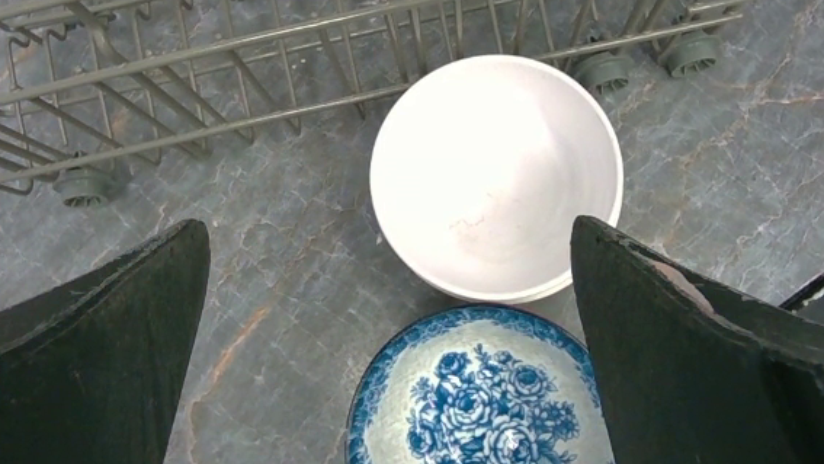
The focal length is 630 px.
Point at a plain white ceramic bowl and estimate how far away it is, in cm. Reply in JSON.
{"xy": [499, 166], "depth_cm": 32.2}
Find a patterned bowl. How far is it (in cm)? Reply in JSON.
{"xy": [477, 428], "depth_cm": 30.3}
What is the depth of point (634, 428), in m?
0.111
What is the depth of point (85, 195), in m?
0.396
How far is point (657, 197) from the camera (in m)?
0.370
